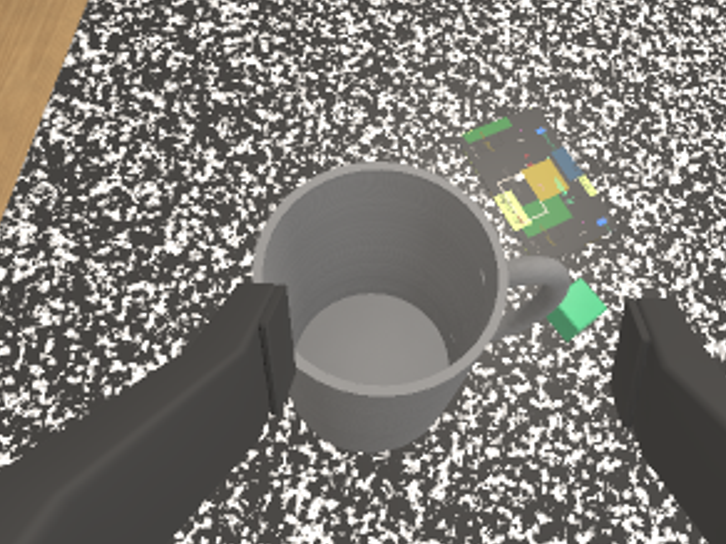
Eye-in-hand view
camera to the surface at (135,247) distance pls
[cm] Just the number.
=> 32.5
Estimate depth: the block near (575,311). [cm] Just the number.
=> 29.4
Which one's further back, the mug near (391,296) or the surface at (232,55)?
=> surface at (232,55)
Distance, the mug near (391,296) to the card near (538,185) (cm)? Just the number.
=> 10.3
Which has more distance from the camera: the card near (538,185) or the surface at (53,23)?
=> surface at (53,23)
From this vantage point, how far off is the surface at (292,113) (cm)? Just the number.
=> 35.7
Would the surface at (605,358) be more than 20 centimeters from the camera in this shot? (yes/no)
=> Yes.
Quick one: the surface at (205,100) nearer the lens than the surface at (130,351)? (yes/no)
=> No.
